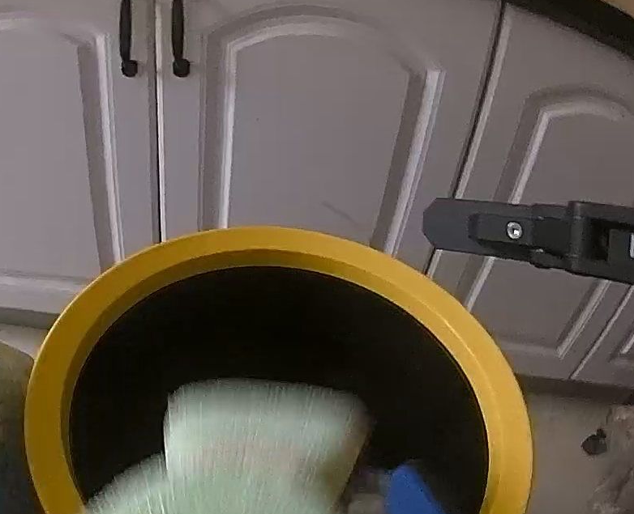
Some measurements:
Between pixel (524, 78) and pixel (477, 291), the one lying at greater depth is pixel (477, 291).
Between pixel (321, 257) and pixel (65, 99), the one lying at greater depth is pixel (65, 99).
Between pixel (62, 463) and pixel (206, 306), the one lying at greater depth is pixel (206, 306).
